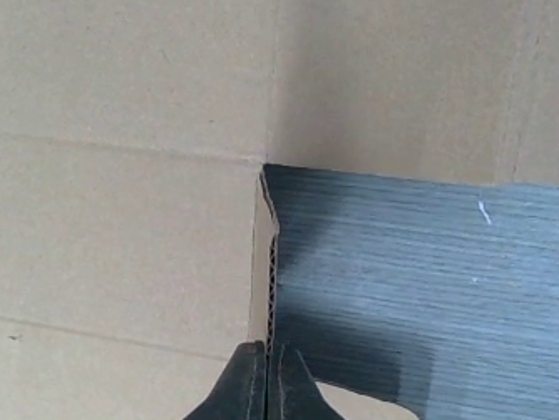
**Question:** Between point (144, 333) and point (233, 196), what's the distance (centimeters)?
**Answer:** roughly 5.9 centimeters

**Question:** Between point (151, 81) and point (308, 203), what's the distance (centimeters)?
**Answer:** roughly 6.0 centimeters

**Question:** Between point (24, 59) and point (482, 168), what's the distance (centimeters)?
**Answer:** roughly 14.0 centimeters

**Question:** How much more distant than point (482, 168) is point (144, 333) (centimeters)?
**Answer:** roughly 3.9 centimeters

